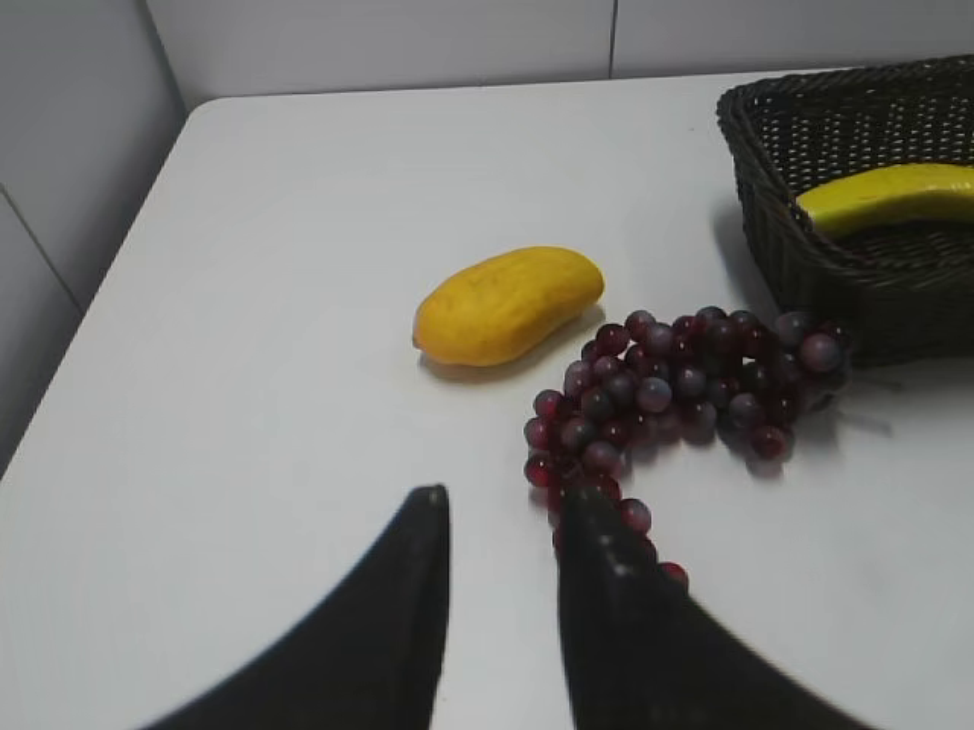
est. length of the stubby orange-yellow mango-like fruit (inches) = 4.4
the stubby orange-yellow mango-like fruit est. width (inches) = 2.3
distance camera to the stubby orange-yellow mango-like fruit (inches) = 16.4
